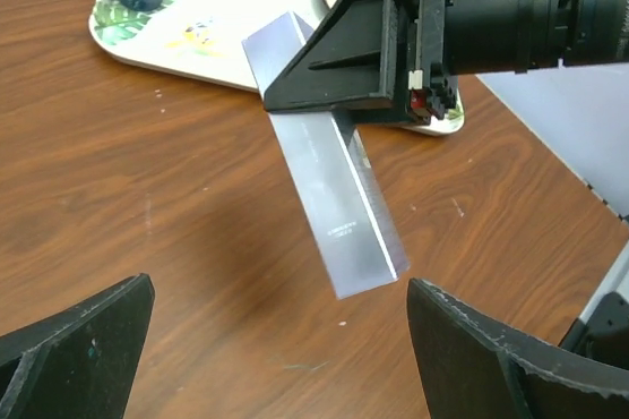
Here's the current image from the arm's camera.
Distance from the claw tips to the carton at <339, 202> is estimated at 11.4 cm.
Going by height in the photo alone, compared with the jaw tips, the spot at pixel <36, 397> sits lower.
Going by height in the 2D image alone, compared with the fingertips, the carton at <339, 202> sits higher.
